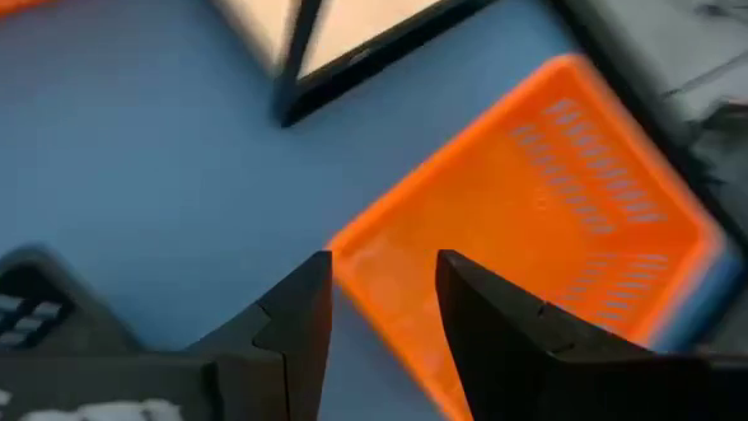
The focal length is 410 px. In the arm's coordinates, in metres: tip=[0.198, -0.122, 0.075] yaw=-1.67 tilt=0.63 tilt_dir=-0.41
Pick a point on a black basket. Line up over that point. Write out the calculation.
Black basket: pixel (12, 308)
Spot straight below the gripper: (323, 278)
Gap right in the picture: about -0.125 m
Gap up in the picture: about -0.013 m
Picture right, in the arm's axes = (cos(yaw), sin(yaw)) = (cos(-1.67), sin(-1.67)) = (-0.099, -0.995)
Picture up, in the arm's axes = (-sin(yaw), cos(yaw)) = (0.995, -0.099)
Move = gap right * picture right + gap up * picture up = -0.125 * (-0.099, -0.995) + (-0.013) * (0.995, -0.099) = (-0.001, 0.126) m
Target = tip + move = (0.198, -0.122) + (-0.001, 0.126) = (0.197, 0.004) m
Distance to move = sqrt((-0.001)^2 + 0.126^2) = 0.126 m
Lined up before the move (within 0.02 m)? 0.126 >= 0.02, so no
